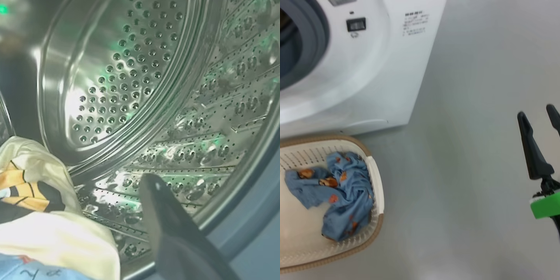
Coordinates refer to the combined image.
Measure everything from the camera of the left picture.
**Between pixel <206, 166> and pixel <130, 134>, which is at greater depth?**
pixel <130, 134>

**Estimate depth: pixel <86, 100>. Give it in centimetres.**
46.3 centimetres

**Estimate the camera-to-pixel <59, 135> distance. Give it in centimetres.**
46.5 centimetres

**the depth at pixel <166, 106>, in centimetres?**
48.7 centimetres

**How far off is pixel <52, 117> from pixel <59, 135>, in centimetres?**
3.1 centimetres

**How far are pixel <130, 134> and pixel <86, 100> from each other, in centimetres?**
8.2 centimetres

